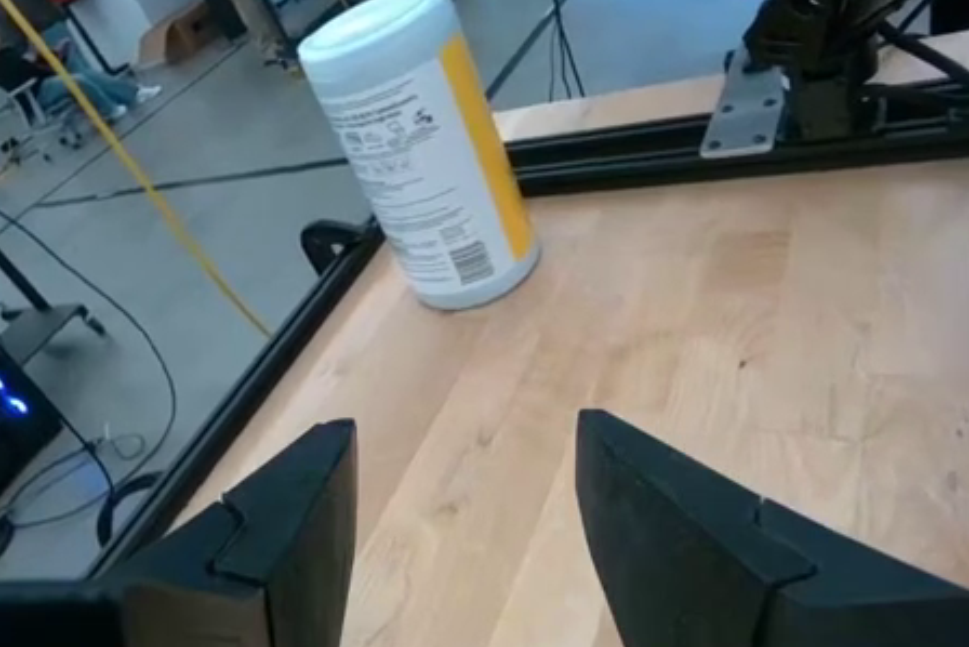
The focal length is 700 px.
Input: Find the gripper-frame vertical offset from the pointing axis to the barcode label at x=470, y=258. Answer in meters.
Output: 0.079 meters down.
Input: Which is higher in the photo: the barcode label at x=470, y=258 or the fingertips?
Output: The barcode label at x=470, y=258.
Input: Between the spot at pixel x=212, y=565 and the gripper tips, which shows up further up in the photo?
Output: The gripper tips.
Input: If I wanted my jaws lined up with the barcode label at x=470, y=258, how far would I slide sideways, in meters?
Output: 0.040 meters to the right.
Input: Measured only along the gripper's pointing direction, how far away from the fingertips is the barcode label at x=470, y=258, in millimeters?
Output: 387 millimeters.
